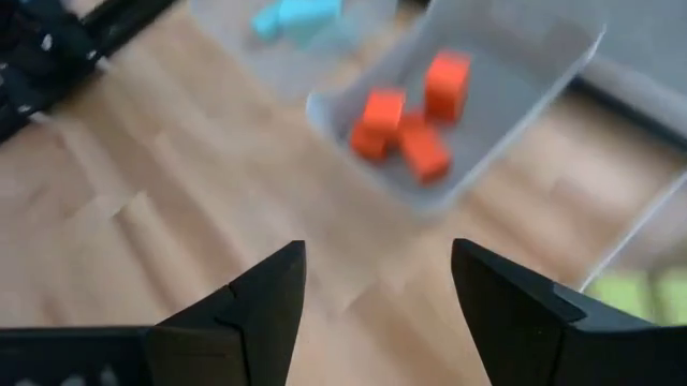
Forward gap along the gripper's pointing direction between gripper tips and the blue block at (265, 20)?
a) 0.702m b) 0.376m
b) 0.376m
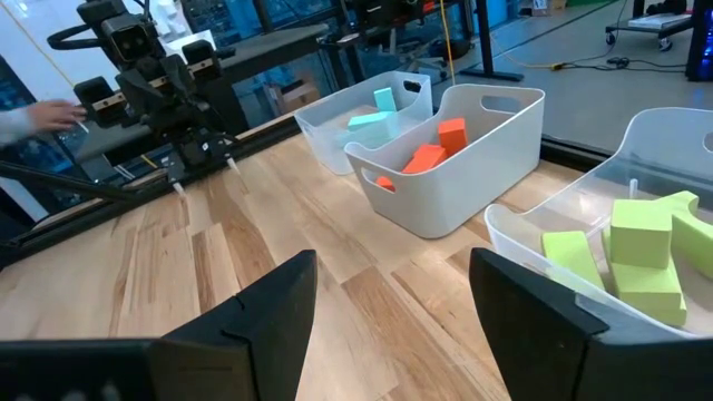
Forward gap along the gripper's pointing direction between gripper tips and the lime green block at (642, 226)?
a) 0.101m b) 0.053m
a) 0.101m
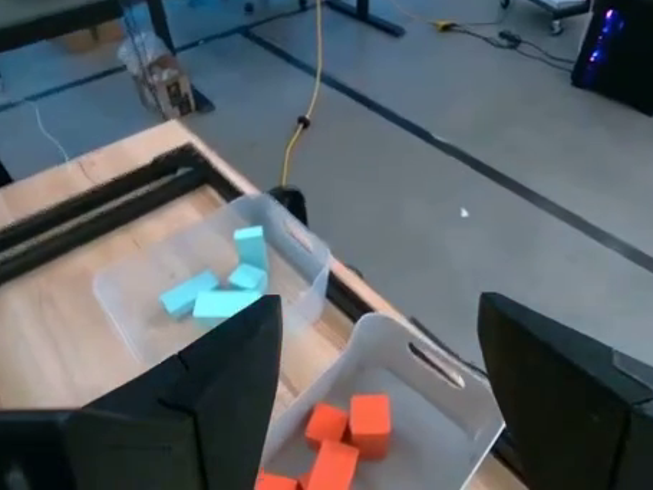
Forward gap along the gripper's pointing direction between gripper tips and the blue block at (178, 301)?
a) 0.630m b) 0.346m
b) 0.346m
